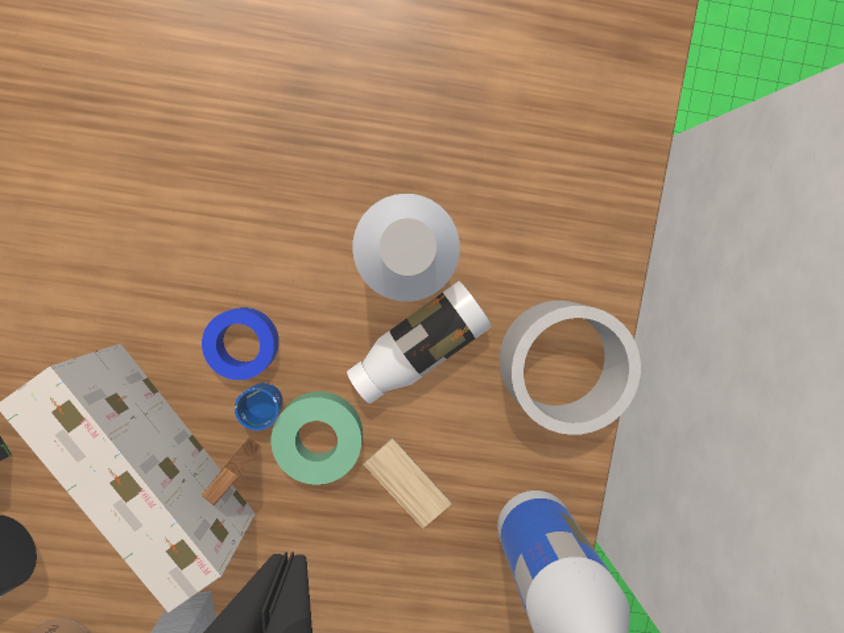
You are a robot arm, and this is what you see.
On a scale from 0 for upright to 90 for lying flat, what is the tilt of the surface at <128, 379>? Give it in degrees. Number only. 0
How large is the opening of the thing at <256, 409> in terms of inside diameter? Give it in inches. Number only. 1.1
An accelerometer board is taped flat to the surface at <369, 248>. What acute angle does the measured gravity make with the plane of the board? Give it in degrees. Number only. 35
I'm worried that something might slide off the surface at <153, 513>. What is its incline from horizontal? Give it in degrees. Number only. 0
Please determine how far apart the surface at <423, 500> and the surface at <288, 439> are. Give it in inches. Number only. 4.7
